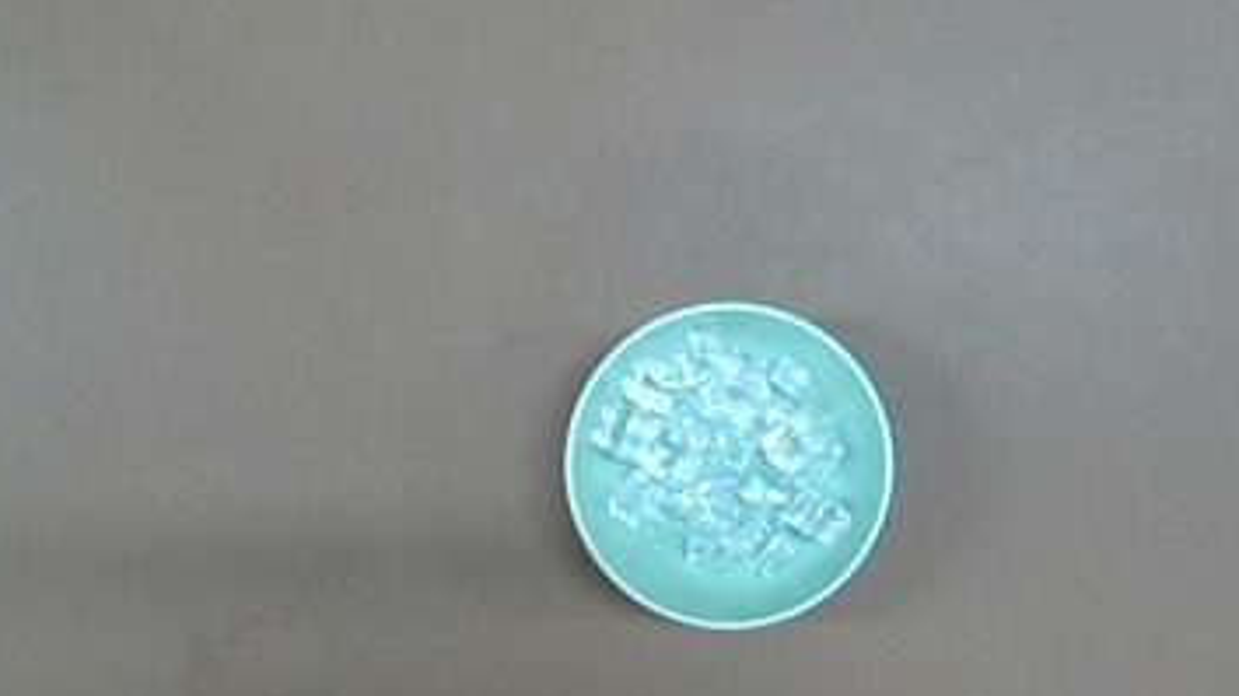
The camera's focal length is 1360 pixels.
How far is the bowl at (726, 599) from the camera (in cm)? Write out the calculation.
True size ~ 13.6 cm
Edge pixels: (728, 302), (728, 627)
Size in pixels = 627 - 302 = 325 px
Distance = focal length * true size / size in pixels = 1360 * 13.6 / 325 = 56.9 cm
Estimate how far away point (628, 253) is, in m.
0.599
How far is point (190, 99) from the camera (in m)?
0.599
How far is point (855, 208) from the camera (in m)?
0.593
